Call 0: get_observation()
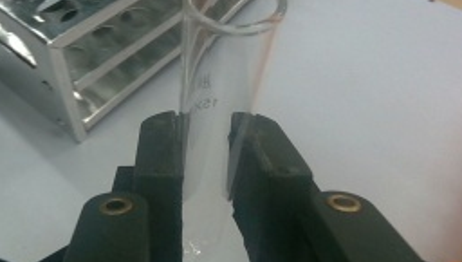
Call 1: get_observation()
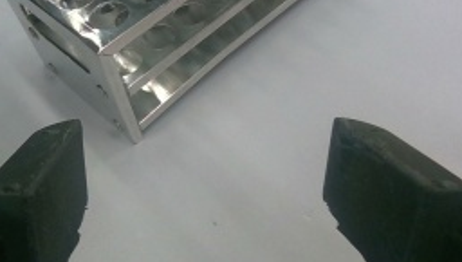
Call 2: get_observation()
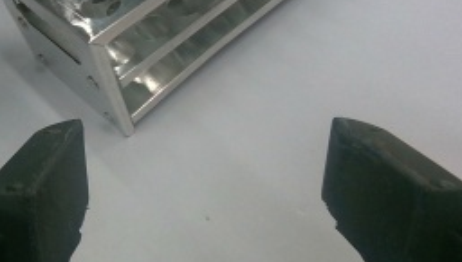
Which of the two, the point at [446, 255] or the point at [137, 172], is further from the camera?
Of the point at [446, 255] and the point at [137, 172], the one with the larger depth is the point at [137, 172].

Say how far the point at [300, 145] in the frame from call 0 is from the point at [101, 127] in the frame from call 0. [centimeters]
The segment joining the point at [300, 145] in the frame from call 0 and the point at [101, 127] in the frame from call 0 has a length of 11.7 cm.

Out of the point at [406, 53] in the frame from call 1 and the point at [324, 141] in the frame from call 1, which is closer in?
Between the point at [406, 53] in the frame from call 1 and the point at [324, 141] in the frame from call 1, the one more in the foreground is the point at [324, 141] in the frame from call 1.

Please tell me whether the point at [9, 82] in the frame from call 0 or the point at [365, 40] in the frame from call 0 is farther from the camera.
Measured from the camera, the farther of the point at [9, 82] in the frame from call 0 and the point at [365, 40] in the frame from call 0 is the point at [365, 40] in the frame from call 0.

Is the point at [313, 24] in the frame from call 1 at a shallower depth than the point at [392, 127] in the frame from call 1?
No.

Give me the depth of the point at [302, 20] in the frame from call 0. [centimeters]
The point at [302, 20] in the frame from call 0 appears at a camera distance of 30.9 cm.

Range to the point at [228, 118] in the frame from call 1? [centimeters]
Seen from the camera, the point at [228, 118] in the frame from call 1 lies at a depth of 23.2 cm.

